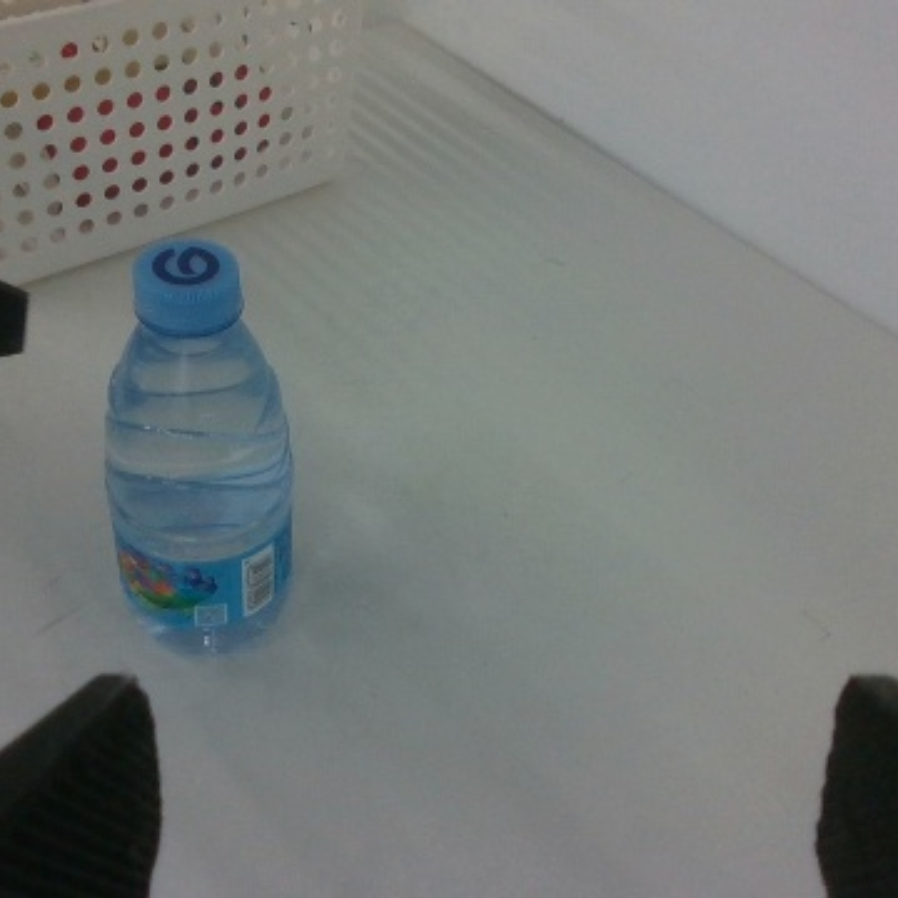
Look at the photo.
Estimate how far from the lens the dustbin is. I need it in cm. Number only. 55.1
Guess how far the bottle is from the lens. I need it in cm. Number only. 36.5
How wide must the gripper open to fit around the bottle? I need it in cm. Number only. 6.1
